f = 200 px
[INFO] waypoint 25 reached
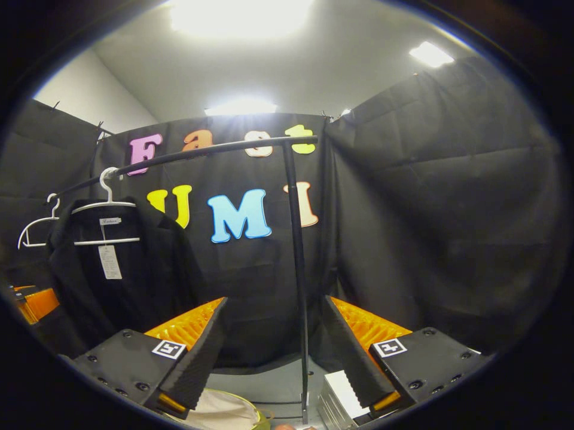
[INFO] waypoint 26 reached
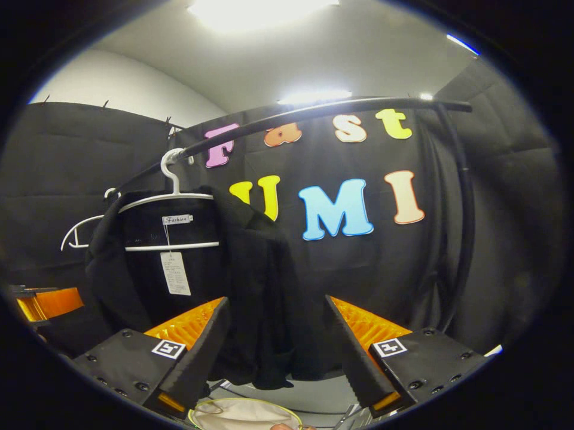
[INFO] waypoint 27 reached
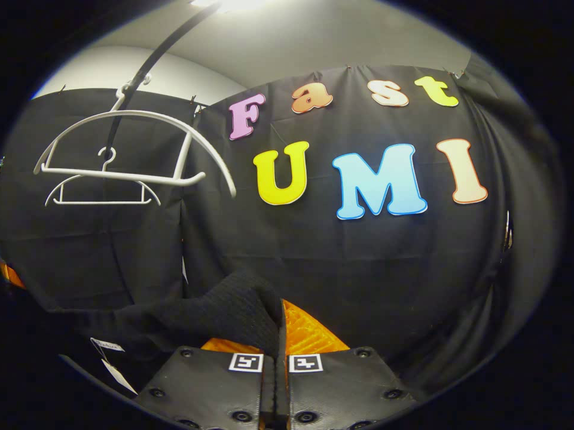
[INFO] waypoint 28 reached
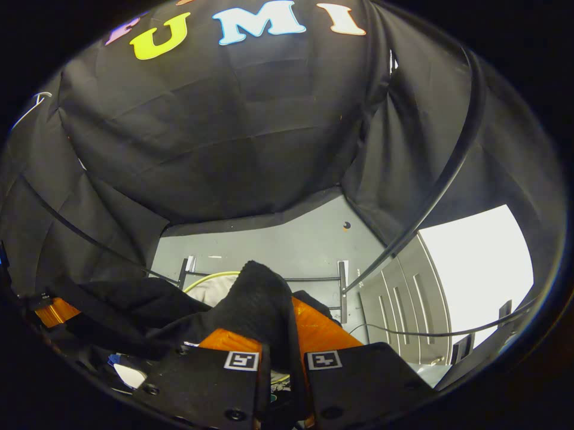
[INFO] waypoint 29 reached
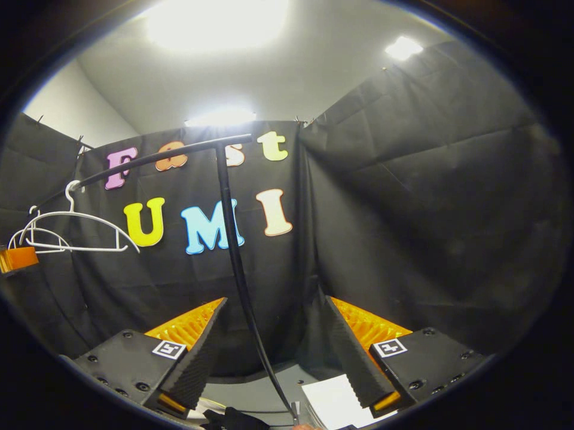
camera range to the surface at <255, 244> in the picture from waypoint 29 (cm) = 105.9
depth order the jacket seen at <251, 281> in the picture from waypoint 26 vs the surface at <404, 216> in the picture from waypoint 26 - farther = surface at <404, 216> in the picture from waypoint 26
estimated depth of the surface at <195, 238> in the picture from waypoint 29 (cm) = 98.2
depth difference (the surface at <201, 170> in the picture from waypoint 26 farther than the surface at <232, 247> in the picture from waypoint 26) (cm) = 77.1
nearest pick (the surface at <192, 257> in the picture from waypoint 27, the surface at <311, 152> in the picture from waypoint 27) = surface at <311, 152> in the picture from waypoint 27
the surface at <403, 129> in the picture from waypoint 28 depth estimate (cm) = 70.0
